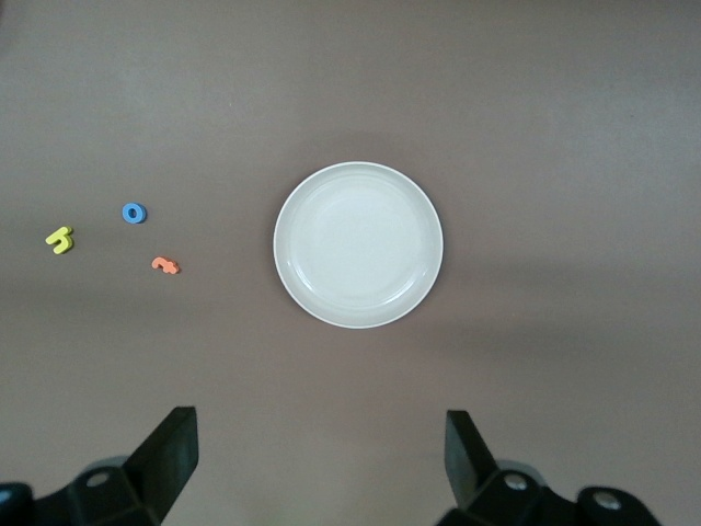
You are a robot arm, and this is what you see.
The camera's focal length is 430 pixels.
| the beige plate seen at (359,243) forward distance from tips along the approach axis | 359mm |
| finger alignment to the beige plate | right: 22mm / up: 44mm |
